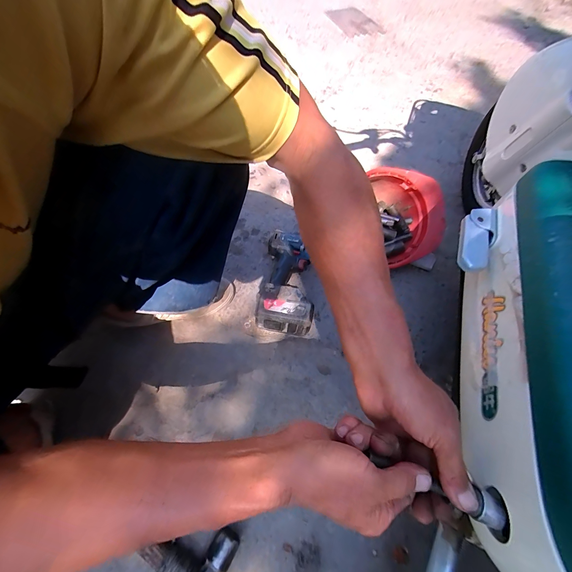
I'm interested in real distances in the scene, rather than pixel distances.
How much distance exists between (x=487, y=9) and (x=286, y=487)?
8.276ft

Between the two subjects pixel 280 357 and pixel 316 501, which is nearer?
pixel 316 501

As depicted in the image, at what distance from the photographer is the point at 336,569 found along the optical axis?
409mm

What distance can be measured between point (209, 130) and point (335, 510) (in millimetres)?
306

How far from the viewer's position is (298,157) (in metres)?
0.27

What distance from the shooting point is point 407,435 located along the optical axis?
279mm

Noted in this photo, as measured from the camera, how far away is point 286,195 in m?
0.79

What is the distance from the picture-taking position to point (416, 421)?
0.23 m

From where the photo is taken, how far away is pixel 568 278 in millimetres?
280

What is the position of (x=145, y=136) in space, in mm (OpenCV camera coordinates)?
(-107, -114, 208)

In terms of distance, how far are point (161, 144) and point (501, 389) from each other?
15.51 inches

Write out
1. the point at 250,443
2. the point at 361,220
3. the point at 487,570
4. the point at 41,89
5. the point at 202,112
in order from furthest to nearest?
the point at 487,570
the point at 361,220
the point at 250,443
the point at 202,112
the point at 41,89

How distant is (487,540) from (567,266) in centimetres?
28.8

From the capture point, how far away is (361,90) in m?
1.16

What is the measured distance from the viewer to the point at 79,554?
191mm

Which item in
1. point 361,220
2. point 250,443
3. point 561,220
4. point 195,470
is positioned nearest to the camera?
point 195,470

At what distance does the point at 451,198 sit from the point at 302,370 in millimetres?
689

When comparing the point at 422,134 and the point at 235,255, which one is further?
the point at 422,134

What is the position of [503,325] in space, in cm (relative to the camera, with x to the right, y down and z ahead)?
(25.6, 4.7, 32.1)

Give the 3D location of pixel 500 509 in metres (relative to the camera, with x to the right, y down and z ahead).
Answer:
(0.188, 0.196, 0.239)

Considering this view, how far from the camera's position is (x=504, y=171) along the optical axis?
0.59m

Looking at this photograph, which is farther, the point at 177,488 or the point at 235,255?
the point at 235,255

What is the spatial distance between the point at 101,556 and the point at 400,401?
256 millimetres
